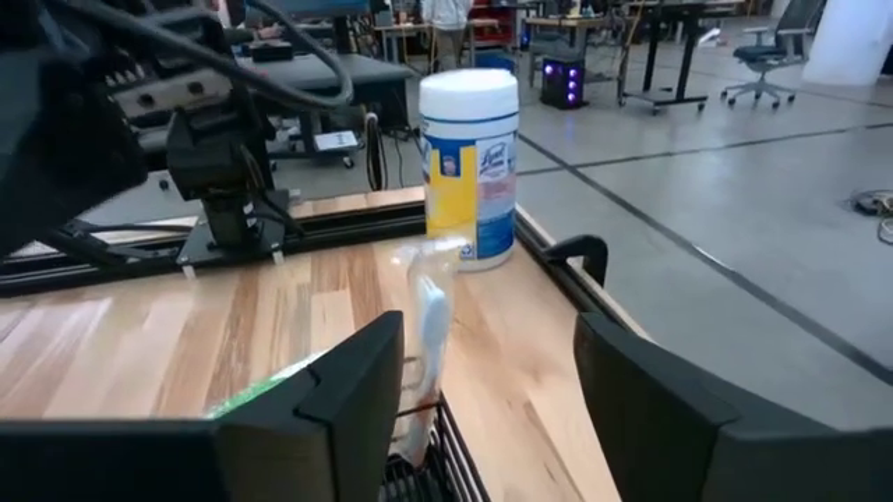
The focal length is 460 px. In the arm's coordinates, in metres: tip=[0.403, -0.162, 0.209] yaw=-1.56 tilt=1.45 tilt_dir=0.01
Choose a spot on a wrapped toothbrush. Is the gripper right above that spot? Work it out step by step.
Wrapped toothbrush: at (426, 326)
Going straight down, the gripper lands: below the image
Offset right in the image ≈ -0.021 m
Offset up in the image ≈ 0.066 m
Image right, in the arm's axes = (cos(yaw), sin(yaw)) = (cos(-1.56), sin(-1.56)) = (0.011, -1.000)
Image up, in the arm's axes = (-sin(yaw), cos(yaw)) = (1.000, 0.011)
Move = offset right * image right + offset up * image up = -0.021 * (0.011, -1.000) + 0.066 * (1.000, 0.011) = (0.066, 0.022) m
New position = tip + move = (0.403, -0.162) + (0.066, 0.022) = (0.469, -0.140) m
Length of the move = sqrt(0.066^2 + 0.022^2) = 0.070 m
Lined up (within 0.02 m)? 0.070 >= 0.02, so no
